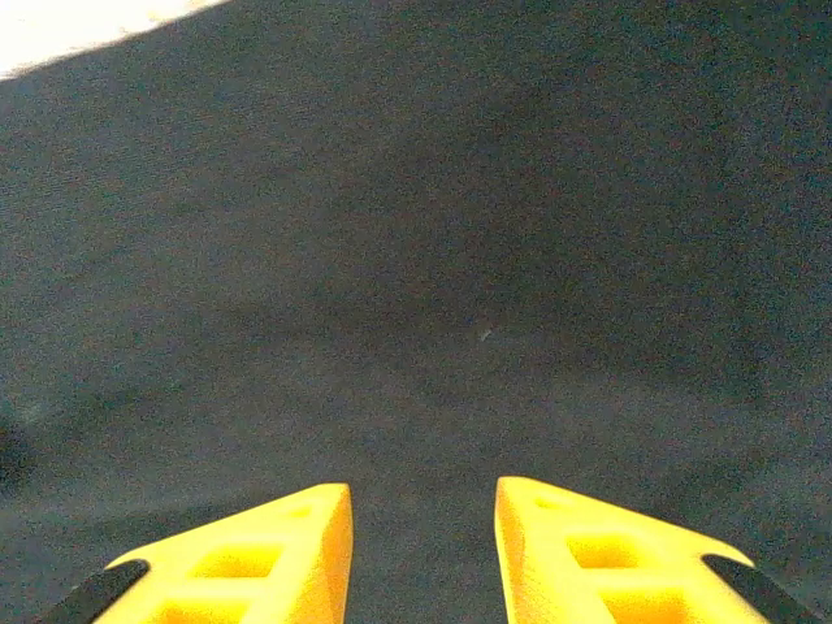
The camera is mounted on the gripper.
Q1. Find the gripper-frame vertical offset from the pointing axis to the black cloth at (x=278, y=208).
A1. up by 3.9 cm

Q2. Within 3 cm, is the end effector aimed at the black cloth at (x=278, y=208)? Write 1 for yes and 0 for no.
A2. 0

